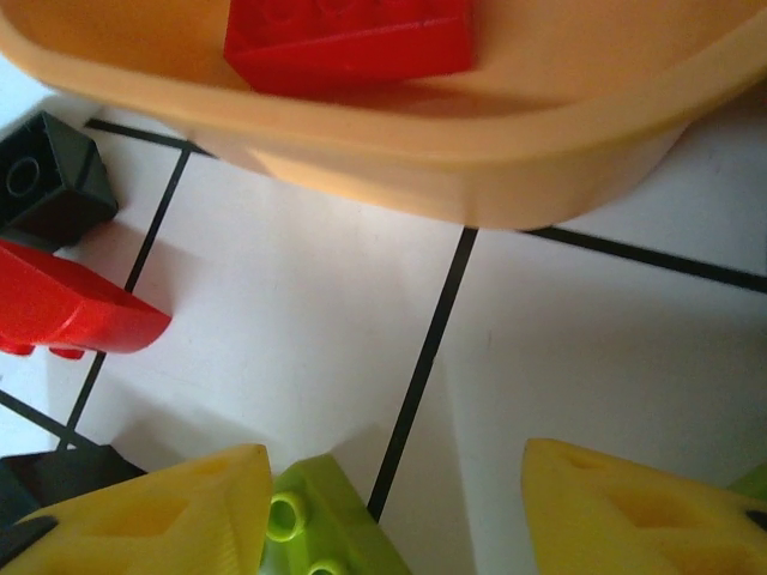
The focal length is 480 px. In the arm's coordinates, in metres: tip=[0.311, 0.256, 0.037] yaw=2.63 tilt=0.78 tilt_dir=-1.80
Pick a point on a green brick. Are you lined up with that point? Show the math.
Green brick: at (318, 521)
Spot straight below the gripper: (420, 459)
Offset right in the picture: about -0.019 m
Offset up in the picture: about -0.012 m
Picture right, in the arm's axes = (cos(yaw), sin(yaw)) = (cos(2.63), sin(2.63)) = (-0.872, 0.490)
Picture up, in the arm's axes = (-sin(yaw), cos(yaw)) = (-0.490, -0.872)
Move = offset right * picture right + offset up * picture up = -0.019 * (-0.872, 0.490) + (-0.012) * (-0.490, -0.872) = (0.022, 0.001) m
New position = tip + move = (0.311, 0.256) + (0.022, 0.001) = (0.333, 0.257) m
Distance to move = sqrt(0.022^2 + 0.001^2) = 0.022 m
Lined up (within 0.02 m)? 0.022 >= 0.02, so no
